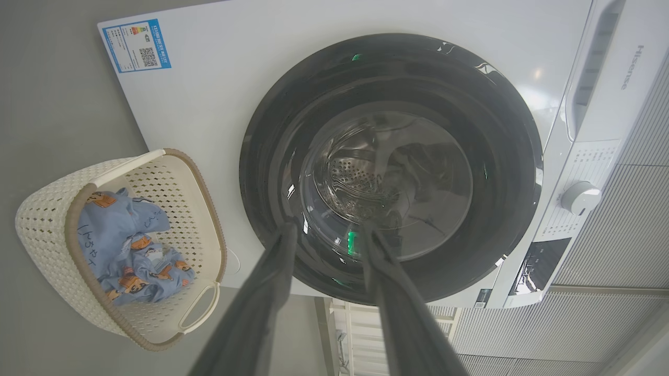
Am I right that the control knob seen at (579, 197) is wider than 10 cm?
1) No 2) Yes
=> 1)
Estimate the distance from the camera to the control knob seen at (579, 197).
1) 40 cm 2) 21 cm
=> 1)
What's the distance from my viewpoint to the door seen at (272, 130)?
1) 9 cm 2) 19 cm 3) 39 cm
=> 3)
